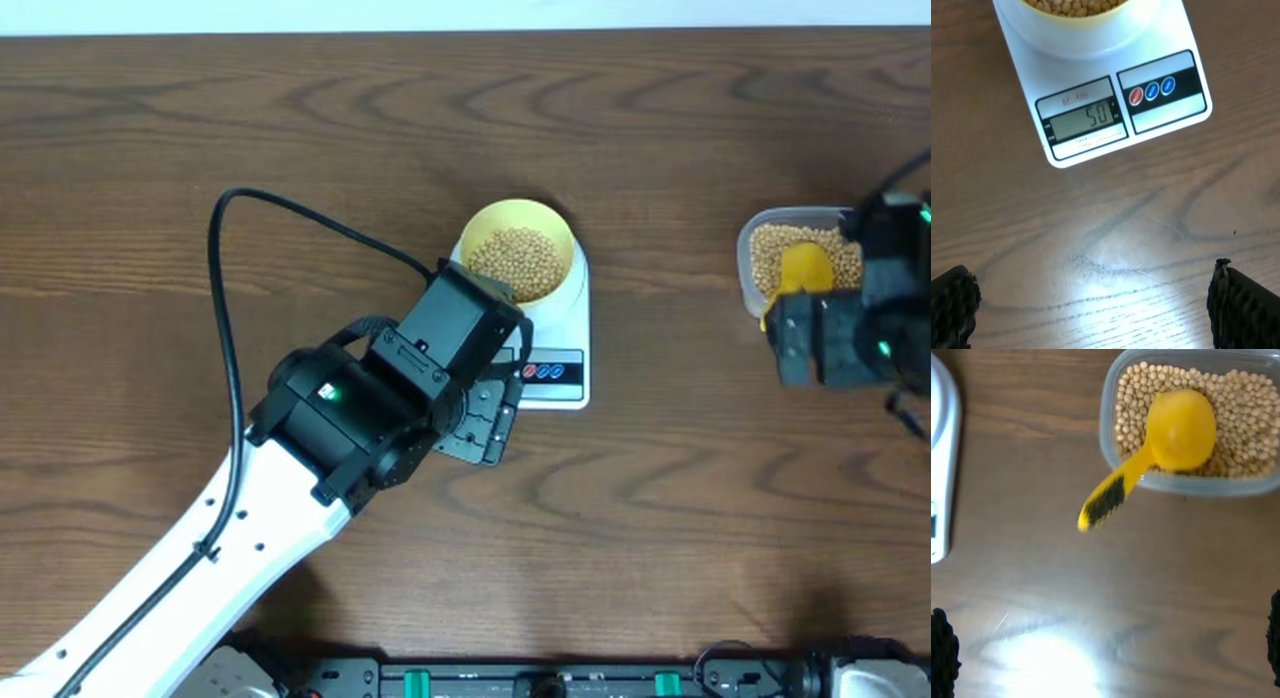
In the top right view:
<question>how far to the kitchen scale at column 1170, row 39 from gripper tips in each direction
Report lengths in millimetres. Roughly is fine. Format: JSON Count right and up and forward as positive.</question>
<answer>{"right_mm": 65, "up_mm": 59, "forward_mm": 218}</answer>
